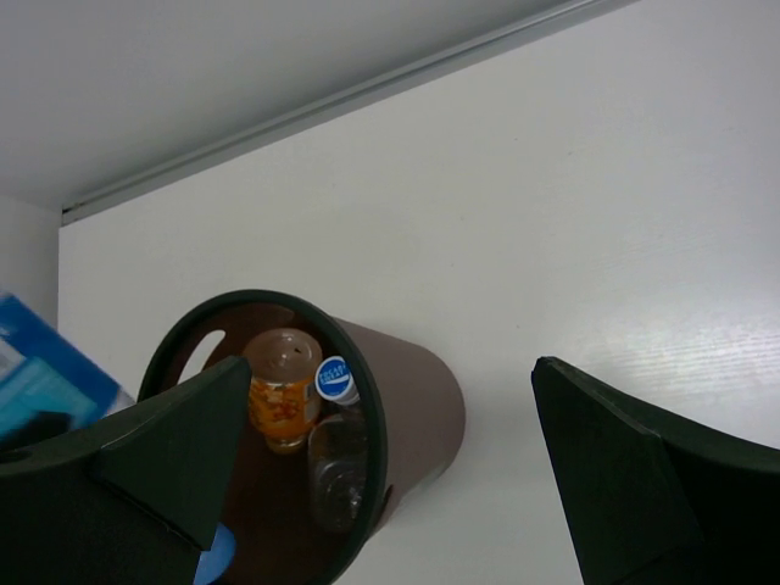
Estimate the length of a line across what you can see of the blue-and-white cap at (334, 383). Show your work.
True size ~ 3.2 cm
Edge pixels: (326, 359), (342, 405)
Size in the image = sqrt((342 - 326)**2 + (405 - 359)**2) = 49 px
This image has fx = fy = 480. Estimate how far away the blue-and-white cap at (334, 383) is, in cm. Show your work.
Depth = focal length * true size / size in the image = 480 * 3.2 / 49 = 31.3 cm
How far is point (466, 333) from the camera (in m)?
0.504
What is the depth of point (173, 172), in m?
0.744
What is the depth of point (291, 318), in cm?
37.8
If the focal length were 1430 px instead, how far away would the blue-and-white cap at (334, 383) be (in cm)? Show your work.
Depth = focal length * true size / size in the image = 1430 * 3.2 / 49 = 93.4 cm
